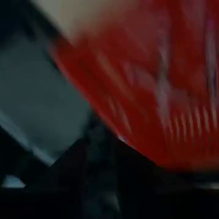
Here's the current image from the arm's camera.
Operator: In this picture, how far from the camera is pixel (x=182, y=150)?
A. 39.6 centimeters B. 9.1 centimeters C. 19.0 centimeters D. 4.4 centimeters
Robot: C
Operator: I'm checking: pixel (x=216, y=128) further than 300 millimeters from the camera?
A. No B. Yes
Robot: A
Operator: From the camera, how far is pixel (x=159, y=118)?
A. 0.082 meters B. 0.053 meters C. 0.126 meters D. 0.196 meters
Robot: D
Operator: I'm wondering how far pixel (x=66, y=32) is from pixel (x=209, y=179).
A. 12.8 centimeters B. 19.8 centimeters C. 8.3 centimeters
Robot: B
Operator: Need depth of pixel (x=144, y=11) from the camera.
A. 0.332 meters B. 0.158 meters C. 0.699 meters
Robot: B
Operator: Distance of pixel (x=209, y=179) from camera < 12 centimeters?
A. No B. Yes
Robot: A
